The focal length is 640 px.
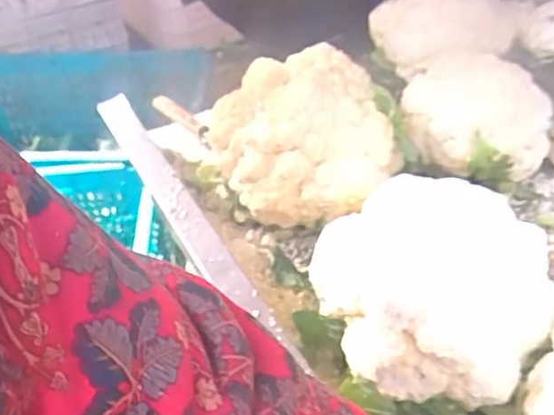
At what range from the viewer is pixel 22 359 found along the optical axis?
17.3cm

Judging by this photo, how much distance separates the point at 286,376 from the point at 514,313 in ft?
0.938

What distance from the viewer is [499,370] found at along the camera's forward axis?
467 millimetres

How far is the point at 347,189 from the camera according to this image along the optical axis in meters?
0.604

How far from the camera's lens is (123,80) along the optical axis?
1.301 m

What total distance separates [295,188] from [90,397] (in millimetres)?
441

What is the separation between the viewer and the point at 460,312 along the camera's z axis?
0.486 metres

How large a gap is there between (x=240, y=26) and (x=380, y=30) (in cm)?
40.7

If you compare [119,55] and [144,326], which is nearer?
[144,326]

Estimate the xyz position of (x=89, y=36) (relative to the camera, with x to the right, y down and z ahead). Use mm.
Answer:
(-388, -356, 1333)

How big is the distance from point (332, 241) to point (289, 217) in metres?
0.093

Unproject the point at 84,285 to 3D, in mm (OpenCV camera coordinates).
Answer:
(-59, 24, 196)

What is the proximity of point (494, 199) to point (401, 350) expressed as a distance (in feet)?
0.512

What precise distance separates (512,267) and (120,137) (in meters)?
0.454

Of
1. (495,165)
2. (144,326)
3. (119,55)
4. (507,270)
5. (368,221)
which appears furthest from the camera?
(119,55)

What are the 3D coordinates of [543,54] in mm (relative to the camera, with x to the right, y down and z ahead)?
(389, -224, 929)

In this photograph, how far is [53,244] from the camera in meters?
0.196

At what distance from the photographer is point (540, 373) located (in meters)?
0.451

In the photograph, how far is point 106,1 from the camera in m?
1.311

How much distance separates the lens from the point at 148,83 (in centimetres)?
128.7

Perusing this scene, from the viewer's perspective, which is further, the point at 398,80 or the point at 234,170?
the point at 398,80

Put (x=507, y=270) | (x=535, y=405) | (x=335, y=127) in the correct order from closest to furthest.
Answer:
(x=535, y=405) < (x=507, y=270) < (x=335, y=127)
